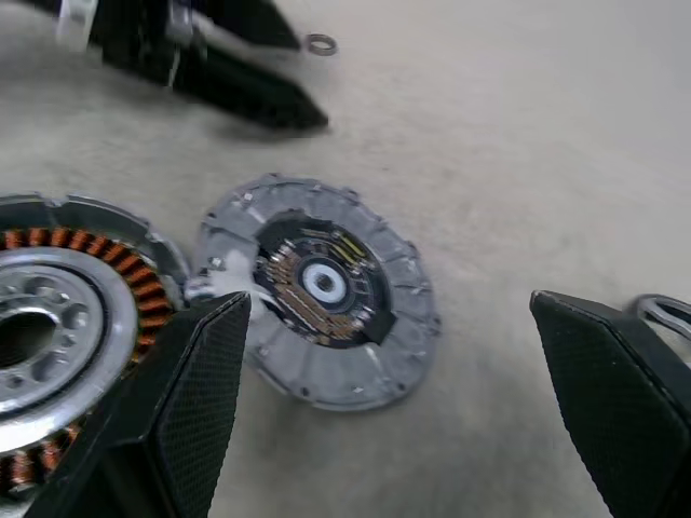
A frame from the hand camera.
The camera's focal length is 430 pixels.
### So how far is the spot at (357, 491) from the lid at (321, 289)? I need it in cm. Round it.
Approximately 6 centimeters.

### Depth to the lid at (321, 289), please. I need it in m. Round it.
About 0.14 meters.

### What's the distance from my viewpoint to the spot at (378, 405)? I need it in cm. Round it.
Depth: 13 centimeters.

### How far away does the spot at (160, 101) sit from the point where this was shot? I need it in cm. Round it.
Estimated at 19 centimeters.

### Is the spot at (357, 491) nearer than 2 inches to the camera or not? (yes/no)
No.

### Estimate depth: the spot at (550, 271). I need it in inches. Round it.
Estimated at 7 inches.

